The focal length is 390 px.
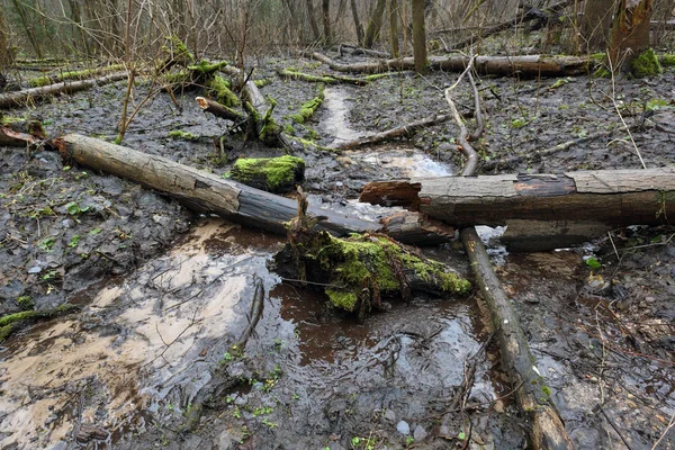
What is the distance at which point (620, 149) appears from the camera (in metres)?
5.31

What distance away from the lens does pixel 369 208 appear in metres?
5.50

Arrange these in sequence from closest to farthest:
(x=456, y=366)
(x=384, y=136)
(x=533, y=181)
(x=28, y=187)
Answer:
(x=456, y=366)
(x=533, y=181)
(x=28, y=187)
(x=384, y=136)

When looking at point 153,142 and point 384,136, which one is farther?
point 384,136

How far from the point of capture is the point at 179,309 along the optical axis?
3.67 m

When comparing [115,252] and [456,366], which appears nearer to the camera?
[456,366]

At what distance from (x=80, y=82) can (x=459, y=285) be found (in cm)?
1085

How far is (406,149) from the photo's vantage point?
25.8ft

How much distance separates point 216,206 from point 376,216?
2116mm

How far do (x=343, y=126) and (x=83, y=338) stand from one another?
776 centimetres

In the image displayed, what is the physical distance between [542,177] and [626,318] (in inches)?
60.7

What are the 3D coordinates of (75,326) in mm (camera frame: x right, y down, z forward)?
(-2361, 919, 3479)

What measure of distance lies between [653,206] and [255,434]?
13.4ft

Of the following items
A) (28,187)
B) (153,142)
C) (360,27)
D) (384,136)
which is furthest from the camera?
(360,27)

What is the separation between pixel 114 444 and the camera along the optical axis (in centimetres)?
246

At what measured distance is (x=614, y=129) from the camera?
19.1 ft

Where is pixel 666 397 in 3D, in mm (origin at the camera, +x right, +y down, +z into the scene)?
(2180, 1144, 2553)

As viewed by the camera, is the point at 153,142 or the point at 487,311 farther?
the point at 153,142

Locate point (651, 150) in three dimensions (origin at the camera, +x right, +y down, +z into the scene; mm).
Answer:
(4138, -984, 5070)

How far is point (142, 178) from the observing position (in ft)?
17.5

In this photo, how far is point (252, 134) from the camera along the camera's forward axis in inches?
287

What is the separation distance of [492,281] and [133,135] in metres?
6.53

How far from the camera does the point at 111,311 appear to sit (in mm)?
3668
